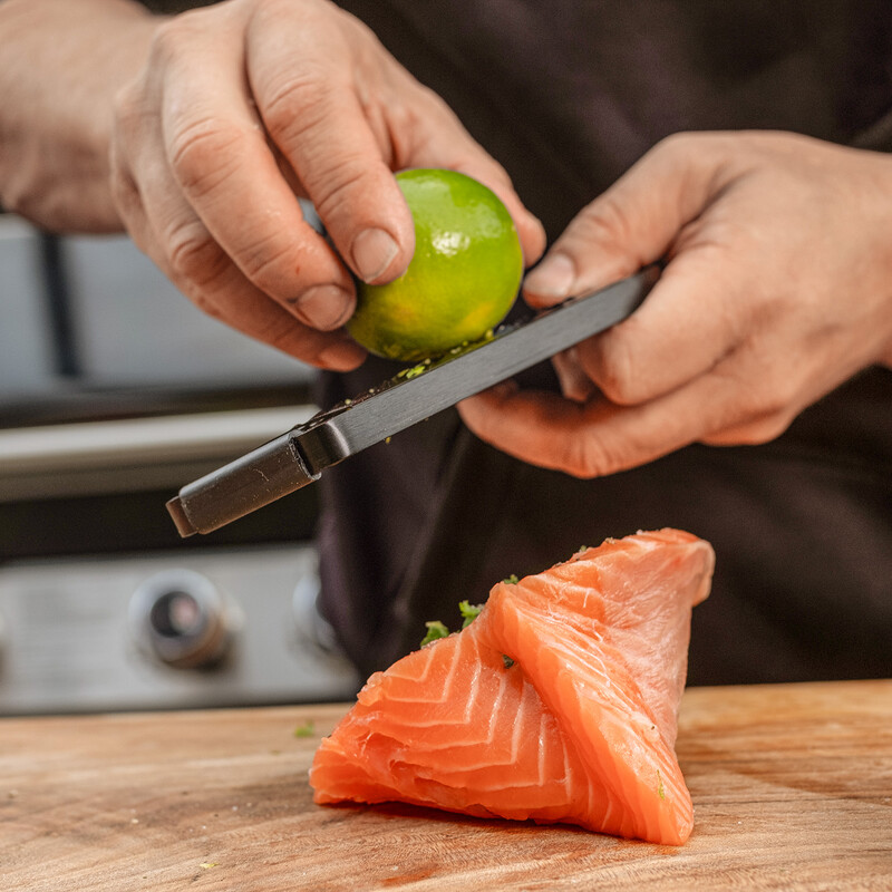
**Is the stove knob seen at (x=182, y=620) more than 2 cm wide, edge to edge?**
Yes.

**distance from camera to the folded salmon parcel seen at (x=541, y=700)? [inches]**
15.0 in.

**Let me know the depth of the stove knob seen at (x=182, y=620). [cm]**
72.6 cm.

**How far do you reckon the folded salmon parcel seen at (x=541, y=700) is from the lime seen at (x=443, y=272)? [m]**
0.118 m.

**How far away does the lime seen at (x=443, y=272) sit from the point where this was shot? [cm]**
39.1 cm.

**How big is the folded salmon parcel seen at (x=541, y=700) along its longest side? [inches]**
4.6 in.

